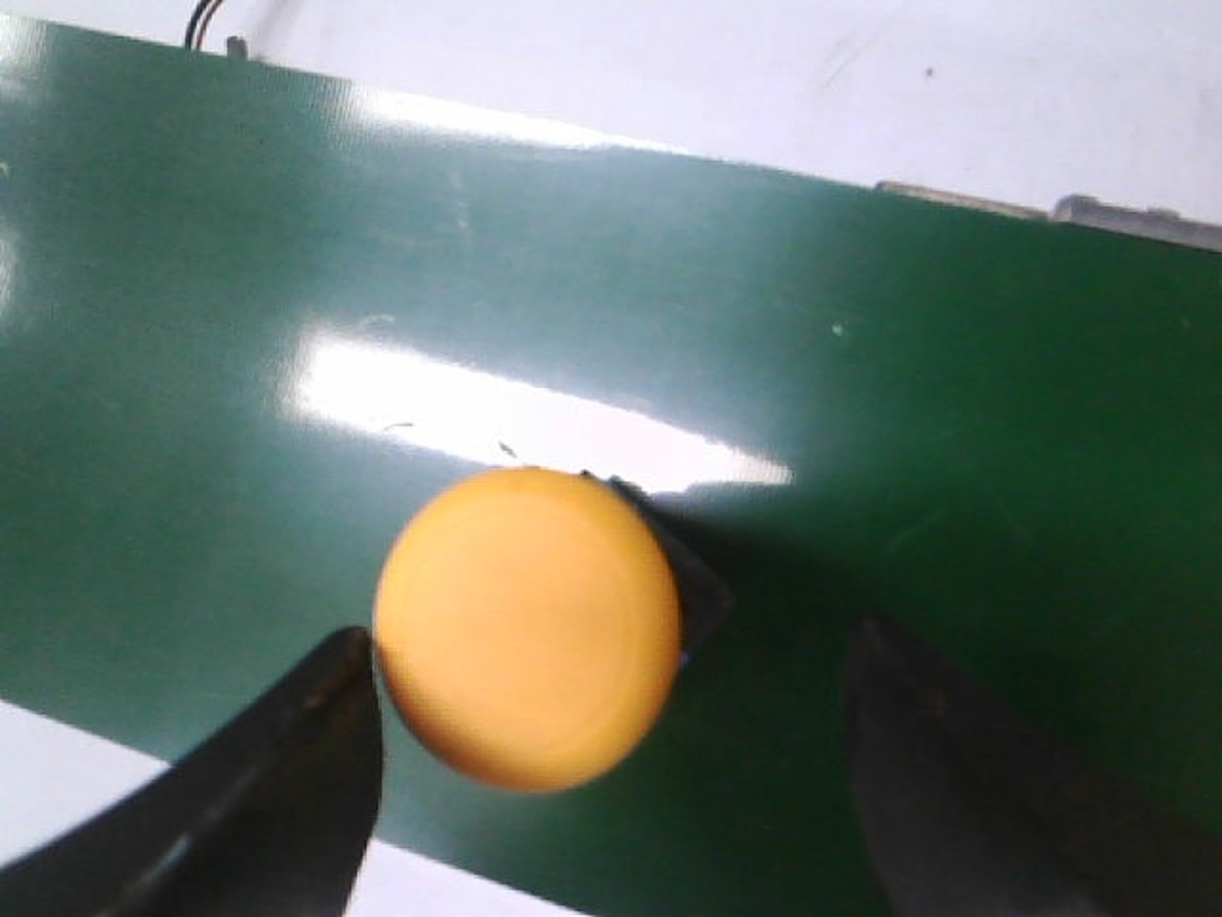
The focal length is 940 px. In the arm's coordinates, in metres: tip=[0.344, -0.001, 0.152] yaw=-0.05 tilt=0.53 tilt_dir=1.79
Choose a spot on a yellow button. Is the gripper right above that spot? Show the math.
Yellow button: pixel (527, 612)
Going straight down, the gripper lands at: (629, 694)
Offset right in the image ≈ -0.010 m
Offset up in the image ≈ 0.011 m
Image right, in the arm's axes = (cos(yaw), sin(yaw)) = (cos(-0.05), sin(-0.05)) = (0.999, -0.050)
Image up, in the arm's axes = (-sin(yaw), cos(yaw)) = (0.050, 0.999)
Move = offset right × image right + offset up × image up = -0.010 × (0.999, -0.050) + 0.011 × (0.050, 0.999) = (-0.009, 0.011) m
Target = tip + move = (0.344, -0.001) + (-0.009, 0.011) = (0.335, 0.010) m
Length of the move = √((-0.009)² + 0.011²) = 0.014 m
Lined up (within 0.02 m)? 0.014 < 0.02, so yes
